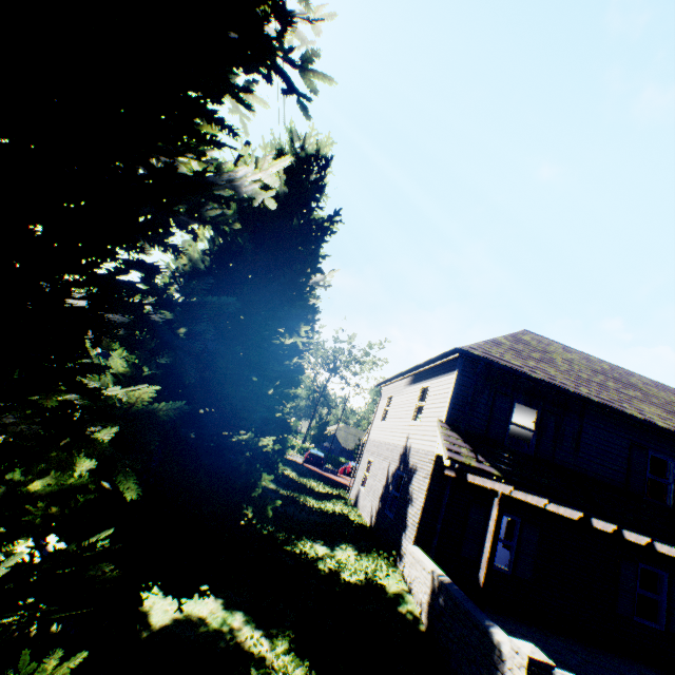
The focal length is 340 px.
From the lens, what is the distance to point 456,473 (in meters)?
9.48

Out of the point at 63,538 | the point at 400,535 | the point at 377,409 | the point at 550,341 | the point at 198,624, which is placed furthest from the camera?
the point at 377,409

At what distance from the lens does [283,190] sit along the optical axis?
6680 mm

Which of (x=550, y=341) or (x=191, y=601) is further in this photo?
(x=550, y=341)

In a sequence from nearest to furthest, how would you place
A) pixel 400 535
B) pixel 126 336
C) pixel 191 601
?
pixel 126 336 < pixel 191 601 < pixel 400 535

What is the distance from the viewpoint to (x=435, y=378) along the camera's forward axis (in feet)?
42.6

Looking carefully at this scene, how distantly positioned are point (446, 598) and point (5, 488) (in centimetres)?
852

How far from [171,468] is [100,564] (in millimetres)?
4251

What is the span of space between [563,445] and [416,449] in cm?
476

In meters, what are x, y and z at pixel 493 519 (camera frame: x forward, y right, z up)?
(7.22, 3.33, -3.89)

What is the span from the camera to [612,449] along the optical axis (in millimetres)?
11305

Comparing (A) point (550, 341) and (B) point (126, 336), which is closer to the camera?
(B) point (126, 336)

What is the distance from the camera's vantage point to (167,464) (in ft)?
15.9

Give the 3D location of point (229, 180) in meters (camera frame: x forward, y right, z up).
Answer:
(2.01, -0.64, 0.93)

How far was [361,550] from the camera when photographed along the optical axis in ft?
34.4

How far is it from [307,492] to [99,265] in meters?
18.7

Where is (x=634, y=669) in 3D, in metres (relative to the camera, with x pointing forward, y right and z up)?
(8.99, 7.91, -8.84)

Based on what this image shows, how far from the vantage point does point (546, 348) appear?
15688mm

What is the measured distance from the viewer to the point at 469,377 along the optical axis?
11.3m

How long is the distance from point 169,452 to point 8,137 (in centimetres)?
568

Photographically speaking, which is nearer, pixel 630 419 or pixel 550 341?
pixel 630 419

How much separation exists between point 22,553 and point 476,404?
1102 centimetres

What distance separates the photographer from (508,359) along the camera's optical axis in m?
12.0
